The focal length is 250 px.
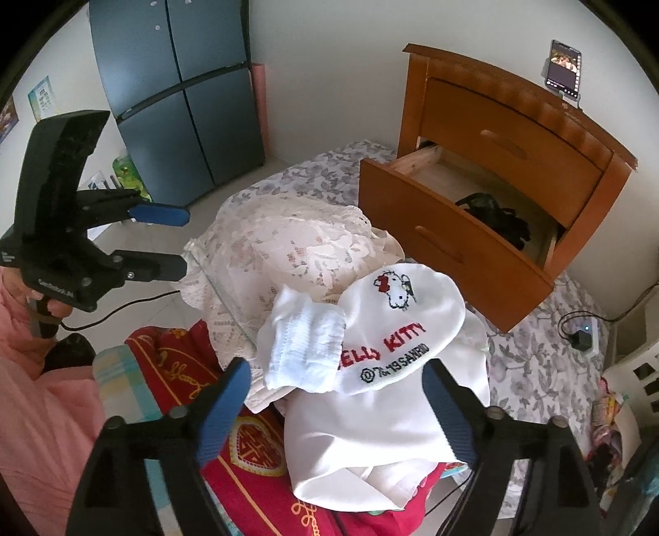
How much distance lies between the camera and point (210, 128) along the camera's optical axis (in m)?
1.171

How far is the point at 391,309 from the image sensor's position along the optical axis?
0.556 feet

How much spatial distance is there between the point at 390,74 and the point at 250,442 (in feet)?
3.713

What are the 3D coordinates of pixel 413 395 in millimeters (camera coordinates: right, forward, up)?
(52, 151, -69)

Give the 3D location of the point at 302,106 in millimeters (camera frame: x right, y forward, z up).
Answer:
(-183, 1181, 1056)

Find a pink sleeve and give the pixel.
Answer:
[36, 412]

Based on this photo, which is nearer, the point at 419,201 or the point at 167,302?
the point at 419,201

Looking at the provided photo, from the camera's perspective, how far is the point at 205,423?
64 mm

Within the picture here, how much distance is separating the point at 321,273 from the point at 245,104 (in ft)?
5.449

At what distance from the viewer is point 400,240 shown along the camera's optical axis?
0.464 m

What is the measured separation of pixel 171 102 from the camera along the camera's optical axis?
0.873 m

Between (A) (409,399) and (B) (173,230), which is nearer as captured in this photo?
(A) (409,399)

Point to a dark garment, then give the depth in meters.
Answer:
(494, 218), 0.393 meters

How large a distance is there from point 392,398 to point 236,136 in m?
1.744

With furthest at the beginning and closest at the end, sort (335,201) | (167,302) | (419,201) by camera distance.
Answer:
(167,302), (335,201), (419,201)

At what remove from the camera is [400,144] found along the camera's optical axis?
51.9cm

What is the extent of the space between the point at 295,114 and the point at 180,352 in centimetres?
153.7

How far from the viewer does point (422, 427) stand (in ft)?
0.451

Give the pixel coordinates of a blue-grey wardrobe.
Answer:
[176,95]

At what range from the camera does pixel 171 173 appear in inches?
46.75
